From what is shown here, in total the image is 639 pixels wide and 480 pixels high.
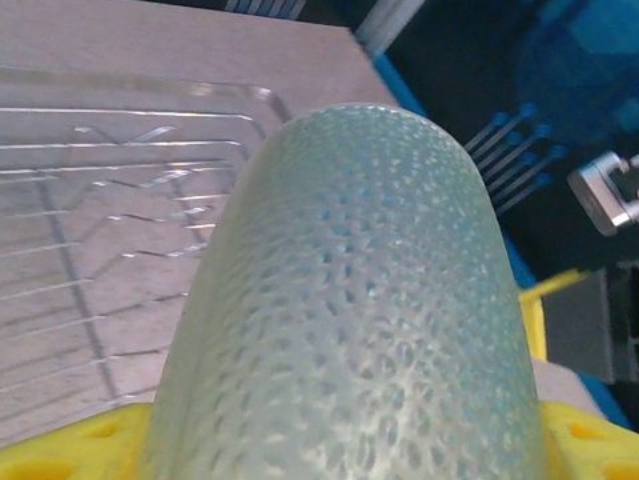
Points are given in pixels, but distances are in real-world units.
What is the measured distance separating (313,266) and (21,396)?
34.3 cm

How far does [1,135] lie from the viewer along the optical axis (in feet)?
1.415

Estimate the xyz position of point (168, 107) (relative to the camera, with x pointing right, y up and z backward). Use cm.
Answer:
(-15.8, 13.9, -54.7)

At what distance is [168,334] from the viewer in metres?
0.415

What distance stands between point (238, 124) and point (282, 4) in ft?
0.831

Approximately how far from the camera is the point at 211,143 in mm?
551

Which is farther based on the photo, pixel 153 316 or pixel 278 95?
pixel 278 95

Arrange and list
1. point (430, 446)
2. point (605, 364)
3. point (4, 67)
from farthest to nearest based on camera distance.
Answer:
point (4, 67) → point (605, 364) → point (430, 446)

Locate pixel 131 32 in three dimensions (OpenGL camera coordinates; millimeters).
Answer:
(-208, 229, -576)

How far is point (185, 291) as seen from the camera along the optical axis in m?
0.444

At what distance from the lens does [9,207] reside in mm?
403

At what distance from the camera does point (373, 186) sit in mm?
89

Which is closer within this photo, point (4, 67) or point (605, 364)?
point (605, 364)

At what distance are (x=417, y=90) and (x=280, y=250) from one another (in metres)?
0.829

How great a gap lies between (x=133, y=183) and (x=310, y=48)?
395 mm

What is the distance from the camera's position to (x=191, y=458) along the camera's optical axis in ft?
0.199

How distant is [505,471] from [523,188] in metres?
0.746

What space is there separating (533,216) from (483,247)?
714 mm

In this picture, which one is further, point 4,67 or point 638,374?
point 4,67

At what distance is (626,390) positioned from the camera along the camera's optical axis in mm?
690

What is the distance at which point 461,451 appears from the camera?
0.060 meters

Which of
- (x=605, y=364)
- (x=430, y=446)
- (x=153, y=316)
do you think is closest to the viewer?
(x=430, y=446)

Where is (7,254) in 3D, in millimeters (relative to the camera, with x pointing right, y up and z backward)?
(-230, -10, -383)
